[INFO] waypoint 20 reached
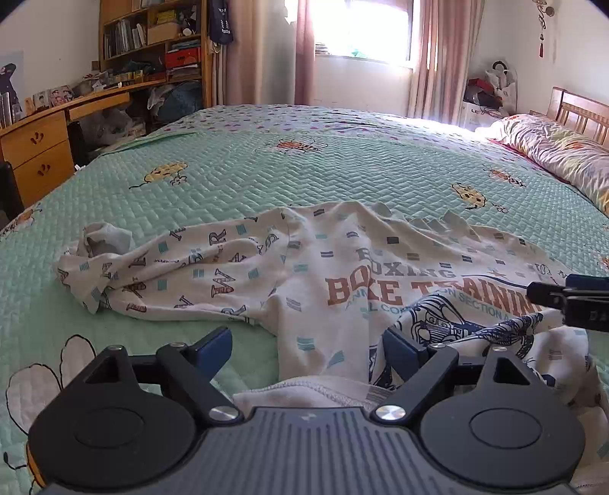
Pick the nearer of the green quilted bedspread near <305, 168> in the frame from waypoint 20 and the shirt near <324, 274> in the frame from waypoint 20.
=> The shirt.
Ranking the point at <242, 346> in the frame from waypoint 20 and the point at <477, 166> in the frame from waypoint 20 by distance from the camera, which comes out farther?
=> The point at <477, 166> in the frame from waypoint 20.
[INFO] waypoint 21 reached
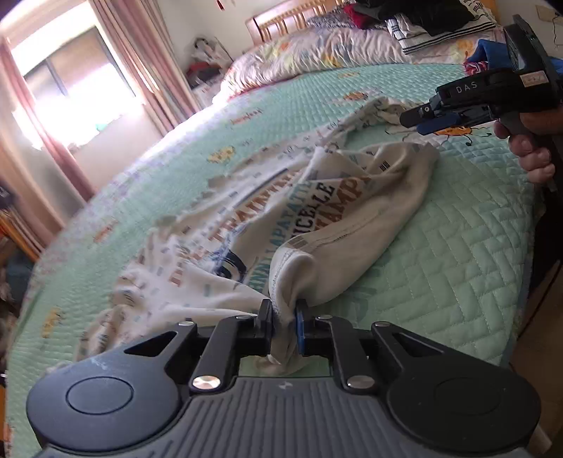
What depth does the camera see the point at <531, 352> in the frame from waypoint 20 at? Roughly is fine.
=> 15 centimetres.
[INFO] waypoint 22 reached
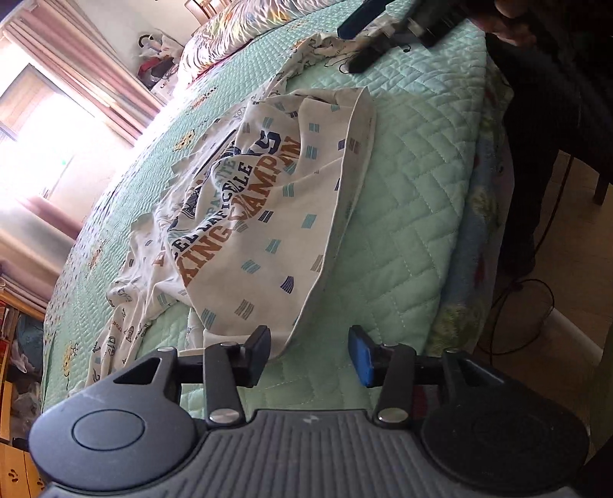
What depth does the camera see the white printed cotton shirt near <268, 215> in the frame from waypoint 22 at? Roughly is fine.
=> 22 centimetres.
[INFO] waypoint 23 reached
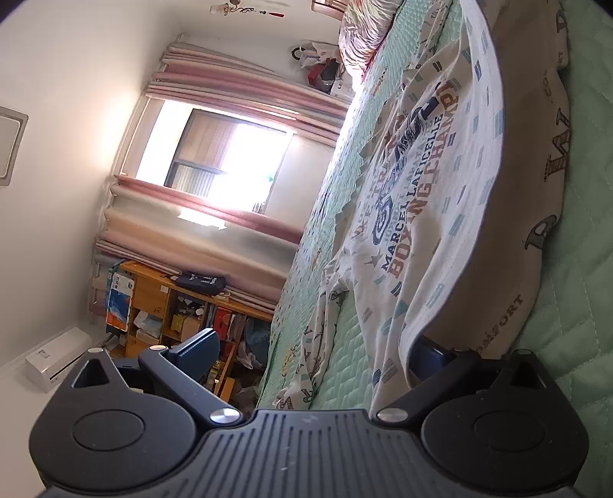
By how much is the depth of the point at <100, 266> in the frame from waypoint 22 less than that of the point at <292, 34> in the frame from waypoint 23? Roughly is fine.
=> 145 centimetres.
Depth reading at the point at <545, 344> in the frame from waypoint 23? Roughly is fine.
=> 8 centimetres.
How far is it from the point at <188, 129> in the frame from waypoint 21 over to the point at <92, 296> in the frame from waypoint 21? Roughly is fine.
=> 112 centimetres.
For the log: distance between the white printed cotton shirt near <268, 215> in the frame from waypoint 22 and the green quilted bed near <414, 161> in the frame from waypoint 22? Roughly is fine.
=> 12 centimetres.
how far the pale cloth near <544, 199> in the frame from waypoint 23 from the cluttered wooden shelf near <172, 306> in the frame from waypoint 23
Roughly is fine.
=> 264 centimetres.
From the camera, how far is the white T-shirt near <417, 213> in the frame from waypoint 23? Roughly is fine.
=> 22 centimetres.
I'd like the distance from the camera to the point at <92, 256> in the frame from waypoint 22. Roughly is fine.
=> 68 centimetres.
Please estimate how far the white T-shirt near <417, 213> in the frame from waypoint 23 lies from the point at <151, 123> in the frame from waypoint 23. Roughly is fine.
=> 309 centimetres.
